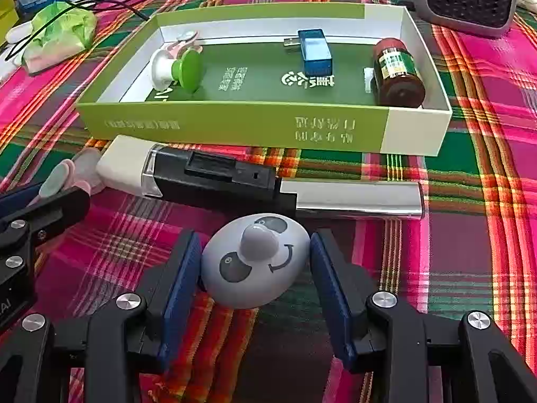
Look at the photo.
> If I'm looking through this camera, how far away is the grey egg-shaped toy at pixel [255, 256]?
4.3 inches
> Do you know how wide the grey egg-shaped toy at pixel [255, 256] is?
1.7 inches
